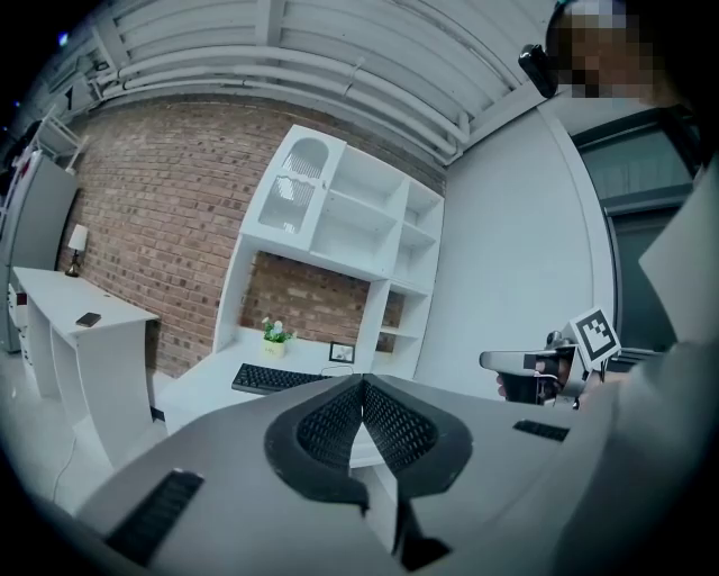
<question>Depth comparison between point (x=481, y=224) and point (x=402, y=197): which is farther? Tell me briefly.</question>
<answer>It would be point (x=481, y=224).</answer>
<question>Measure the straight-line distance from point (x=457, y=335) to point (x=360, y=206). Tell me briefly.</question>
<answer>Somewhere around 101.2 centimetres.</answer>
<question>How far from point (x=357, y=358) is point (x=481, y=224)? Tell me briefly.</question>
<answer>Roughly 124.2 centimetres in a straight line.</answer>
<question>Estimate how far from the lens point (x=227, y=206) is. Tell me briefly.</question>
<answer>It's roughly 81.0 centimetres from the lens.</answer>
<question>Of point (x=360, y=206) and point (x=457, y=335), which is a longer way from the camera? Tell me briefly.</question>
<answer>point (x=457, y=335)</answer>
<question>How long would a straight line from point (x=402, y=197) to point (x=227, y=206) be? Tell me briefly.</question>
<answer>104.5 centimetres</answer>
